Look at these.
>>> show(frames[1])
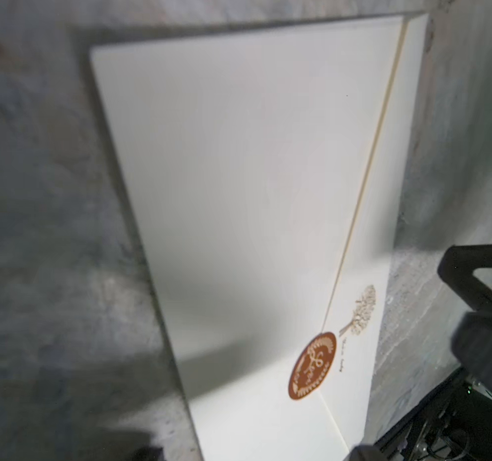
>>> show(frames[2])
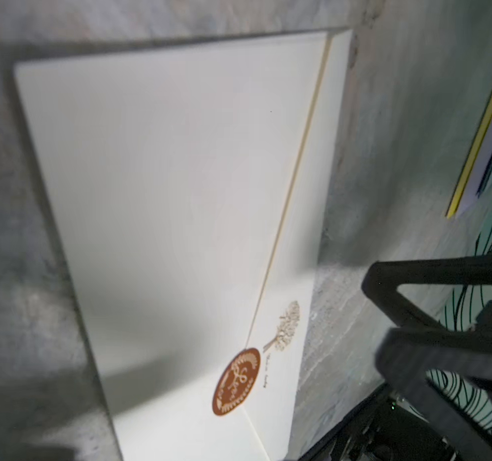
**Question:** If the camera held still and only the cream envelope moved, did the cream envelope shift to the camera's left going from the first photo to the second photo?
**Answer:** Yes

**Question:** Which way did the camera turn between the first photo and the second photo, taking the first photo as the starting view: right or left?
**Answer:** Right

